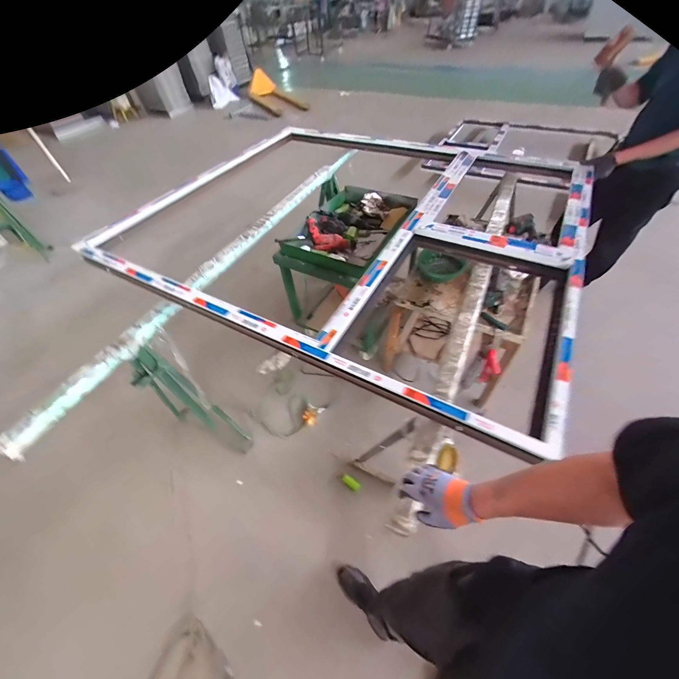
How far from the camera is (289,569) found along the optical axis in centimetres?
130.1

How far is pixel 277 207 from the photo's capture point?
60.95 inches

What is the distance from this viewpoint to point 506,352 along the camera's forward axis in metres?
1.229

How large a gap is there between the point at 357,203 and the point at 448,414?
149.5 cm

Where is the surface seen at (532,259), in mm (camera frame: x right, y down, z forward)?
(701, -291, 1073)

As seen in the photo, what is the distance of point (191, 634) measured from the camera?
46.72 inches

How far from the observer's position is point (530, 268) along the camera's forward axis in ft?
3.547

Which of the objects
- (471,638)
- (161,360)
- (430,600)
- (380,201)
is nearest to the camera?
(471,638)

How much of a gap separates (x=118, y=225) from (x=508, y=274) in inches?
73.27

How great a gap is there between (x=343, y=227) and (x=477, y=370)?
3.211ft

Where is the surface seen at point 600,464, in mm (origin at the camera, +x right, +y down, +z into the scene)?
(327, 157, 370)

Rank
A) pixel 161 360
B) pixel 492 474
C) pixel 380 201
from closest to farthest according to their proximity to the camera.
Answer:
pixel 492 474, pixel 161 360, pixel 380 201

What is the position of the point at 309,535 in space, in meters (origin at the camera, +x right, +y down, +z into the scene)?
(-0.136, 0.905, 1.364)

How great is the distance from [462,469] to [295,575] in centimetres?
89.3

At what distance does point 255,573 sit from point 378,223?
1772mm

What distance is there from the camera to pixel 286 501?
57.37 inches

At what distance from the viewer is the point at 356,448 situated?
154.7 centimetres

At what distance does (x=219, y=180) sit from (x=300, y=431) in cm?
200.1

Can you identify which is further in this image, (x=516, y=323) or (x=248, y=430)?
(x=248, y=430)

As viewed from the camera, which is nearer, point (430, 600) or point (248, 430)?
point (430, 600)

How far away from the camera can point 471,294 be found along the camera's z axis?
1.049 meters

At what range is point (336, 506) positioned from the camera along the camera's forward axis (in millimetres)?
1420
